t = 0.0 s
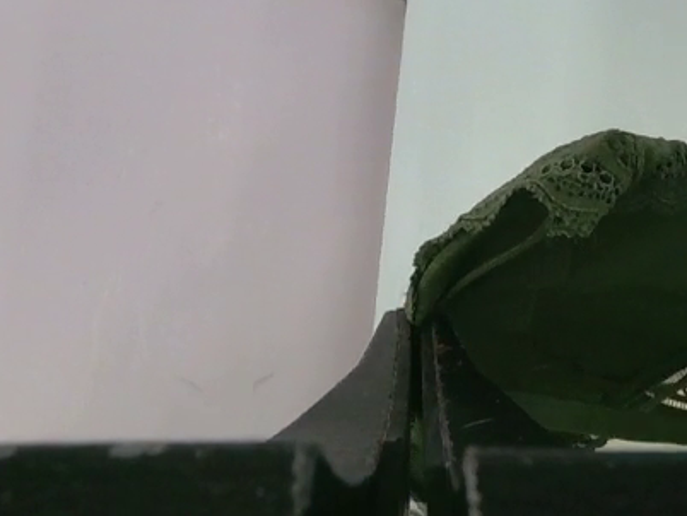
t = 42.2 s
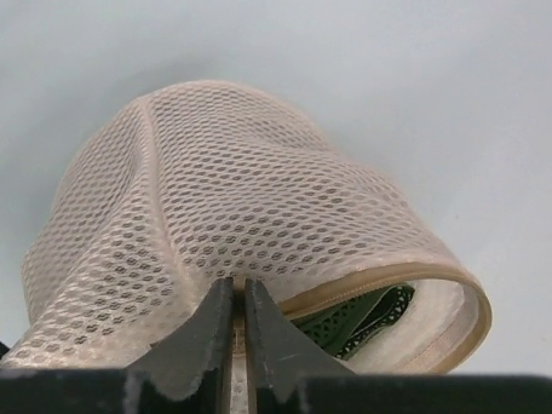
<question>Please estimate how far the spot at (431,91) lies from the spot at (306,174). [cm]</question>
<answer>16</answer>
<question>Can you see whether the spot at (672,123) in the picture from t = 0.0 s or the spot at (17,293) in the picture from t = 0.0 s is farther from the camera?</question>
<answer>spot at (17,293) in the picture from t = 0.0 s</answer>
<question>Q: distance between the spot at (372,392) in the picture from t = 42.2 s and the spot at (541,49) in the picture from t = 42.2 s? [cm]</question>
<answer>35</answer>
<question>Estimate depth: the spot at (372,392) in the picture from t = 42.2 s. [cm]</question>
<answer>3</answer>
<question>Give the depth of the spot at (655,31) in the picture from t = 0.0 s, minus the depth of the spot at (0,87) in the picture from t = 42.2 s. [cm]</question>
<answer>25</answer>
